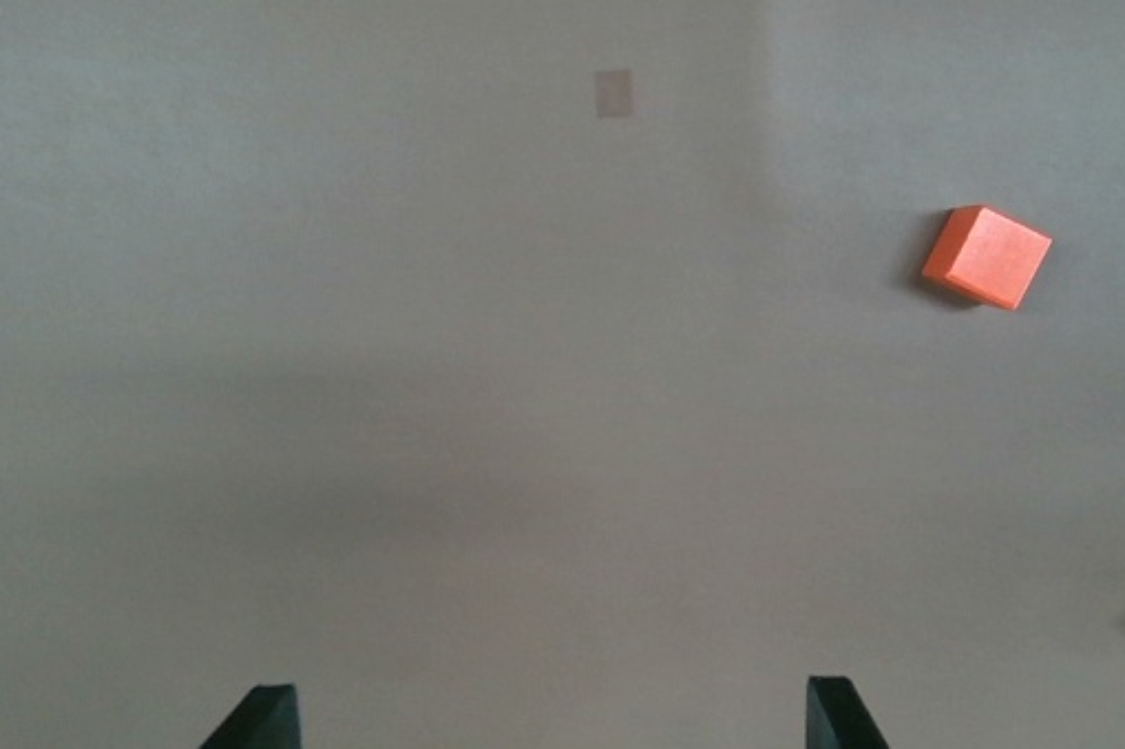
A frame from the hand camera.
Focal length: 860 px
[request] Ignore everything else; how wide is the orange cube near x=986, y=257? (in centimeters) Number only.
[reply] 6.0
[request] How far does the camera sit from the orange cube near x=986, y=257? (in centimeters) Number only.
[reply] 52.1
